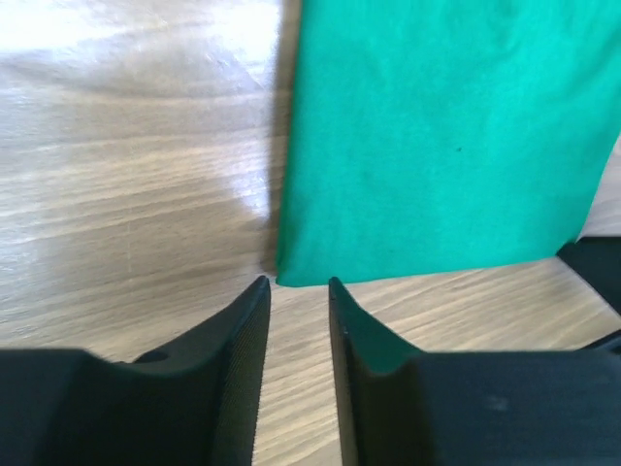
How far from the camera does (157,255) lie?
0.504ft

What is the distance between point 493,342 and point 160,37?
0.281 m

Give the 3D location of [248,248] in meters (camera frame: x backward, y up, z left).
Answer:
(-0.170, -0.005, 0.029)

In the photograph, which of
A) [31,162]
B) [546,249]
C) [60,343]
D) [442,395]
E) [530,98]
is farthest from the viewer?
[546,249]

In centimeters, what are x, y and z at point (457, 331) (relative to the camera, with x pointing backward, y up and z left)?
(-25.7, -6.4, -9.8)

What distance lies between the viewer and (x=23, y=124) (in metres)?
0.121

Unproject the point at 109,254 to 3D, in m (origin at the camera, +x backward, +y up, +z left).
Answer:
(-0.145, -0.007, 0.079)

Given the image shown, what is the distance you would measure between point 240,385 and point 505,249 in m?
0.204

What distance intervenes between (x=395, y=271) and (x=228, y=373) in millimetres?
141

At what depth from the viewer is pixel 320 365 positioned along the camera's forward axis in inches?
8.37

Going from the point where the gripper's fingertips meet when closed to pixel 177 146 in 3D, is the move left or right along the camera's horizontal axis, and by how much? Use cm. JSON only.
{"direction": "left", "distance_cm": 4.5}

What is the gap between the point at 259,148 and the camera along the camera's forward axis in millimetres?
157

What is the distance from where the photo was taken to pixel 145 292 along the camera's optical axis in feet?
0.512

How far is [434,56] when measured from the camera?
0.171 m

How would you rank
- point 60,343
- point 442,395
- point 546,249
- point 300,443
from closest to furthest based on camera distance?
point 442,395
point 60,343
point 300,443
point 546,249

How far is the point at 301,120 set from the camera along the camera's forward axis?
15.6 centimetres

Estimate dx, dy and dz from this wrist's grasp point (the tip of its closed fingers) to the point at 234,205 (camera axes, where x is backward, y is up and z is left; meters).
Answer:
(-0.012, 0.032, 0.027)

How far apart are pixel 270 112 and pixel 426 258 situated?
0.381 ft

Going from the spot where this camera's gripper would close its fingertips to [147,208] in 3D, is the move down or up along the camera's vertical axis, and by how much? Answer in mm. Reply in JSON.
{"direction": "up", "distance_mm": 30}

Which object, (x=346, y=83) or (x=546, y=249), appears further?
(x=546, y=249)

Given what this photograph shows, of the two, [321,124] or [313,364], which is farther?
[313,364]

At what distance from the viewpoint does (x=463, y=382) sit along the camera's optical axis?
3.1 centimetres

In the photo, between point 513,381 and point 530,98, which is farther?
point 530,98

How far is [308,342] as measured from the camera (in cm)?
20.3

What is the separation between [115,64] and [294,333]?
0.462 ft

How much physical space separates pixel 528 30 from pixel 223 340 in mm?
208

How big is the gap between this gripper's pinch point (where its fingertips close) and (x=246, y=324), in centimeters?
5.4
